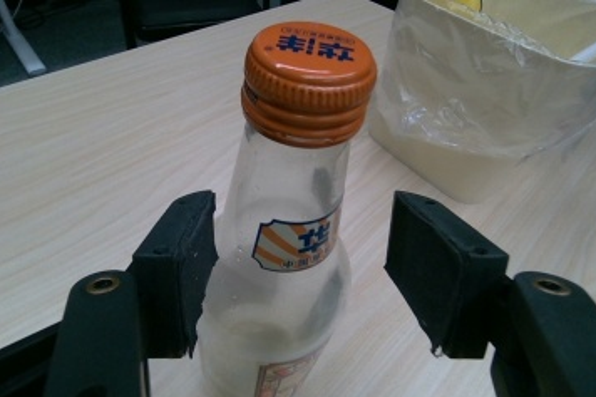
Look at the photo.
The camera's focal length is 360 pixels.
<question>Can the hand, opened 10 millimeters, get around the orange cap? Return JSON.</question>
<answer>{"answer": false}</answer>
